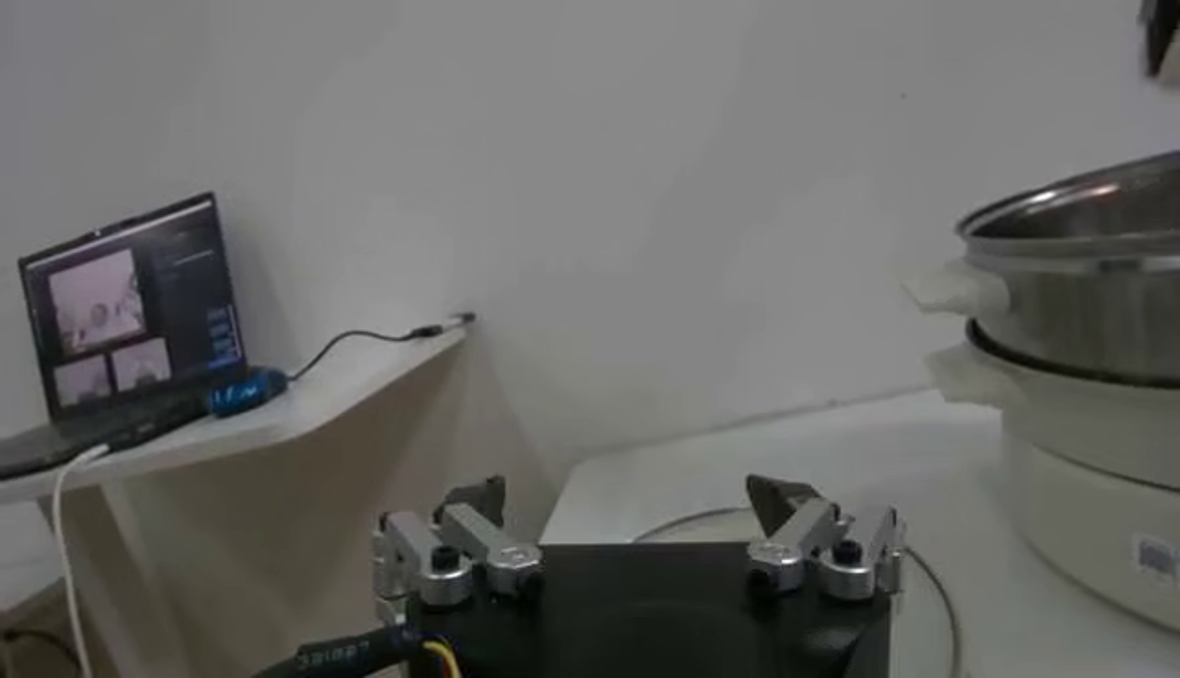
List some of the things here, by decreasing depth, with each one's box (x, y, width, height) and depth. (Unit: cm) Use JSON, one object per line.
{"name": "black laptop", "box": [0, 193, 247, 284], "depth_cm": 83.0}
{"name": "white electric cooker", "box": [544, 392, 636, 286], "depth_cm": 52.9}
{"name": "white electric cooker", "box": [903, 151, 277, 479], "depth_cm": 29.6}
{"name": "metal steamer pot", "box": [905, 153, 275, 234], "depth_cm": 28.9}

